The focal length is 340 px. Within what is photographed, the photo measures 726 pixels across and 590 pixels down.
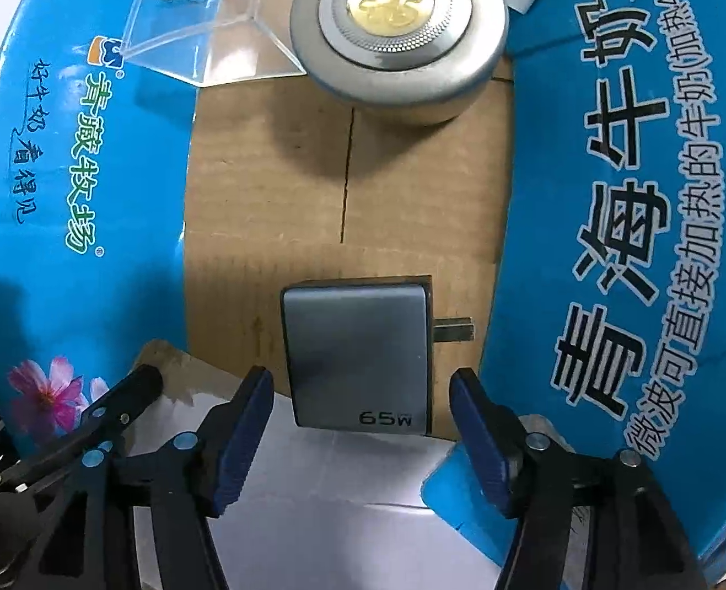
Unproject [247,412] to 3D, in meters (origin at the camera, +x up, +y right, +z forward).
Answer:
(-0.033, -0.032, 0.088)

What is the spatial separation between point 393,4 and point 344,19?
0.020 m

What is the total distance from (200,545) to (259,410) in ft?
0.181

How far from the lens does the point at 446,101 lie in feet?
0.347

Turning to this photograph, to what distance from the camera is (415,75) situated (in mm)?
101

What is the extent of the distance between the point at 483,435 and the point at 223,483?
6.3 cm

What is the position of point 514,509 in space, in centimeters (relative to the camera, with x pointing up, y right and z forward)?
(-4.7, 3.2, 5.7)

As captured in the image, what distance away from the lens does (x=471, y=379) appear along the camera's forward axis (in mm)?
101

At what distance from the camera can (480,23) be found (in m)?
0.089

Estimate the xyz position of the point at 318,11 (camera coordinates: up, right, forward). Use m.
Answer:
(0.113, -0.018, 0.099)

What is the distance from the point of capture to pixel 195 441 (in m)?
0.071

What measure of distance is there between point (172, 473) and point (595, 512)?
0.095 meters

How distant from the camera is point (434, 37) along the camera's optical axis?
9.5 cm

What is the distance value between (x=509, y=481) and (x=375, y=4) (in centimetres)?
15.8

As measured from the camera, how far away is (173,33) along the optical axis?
103 mm

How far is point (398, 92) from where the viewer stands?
104 millimetres

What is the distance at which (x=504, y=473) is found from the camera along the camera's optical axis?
2.45 inches

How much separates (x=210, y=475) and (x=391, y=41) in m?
0.145
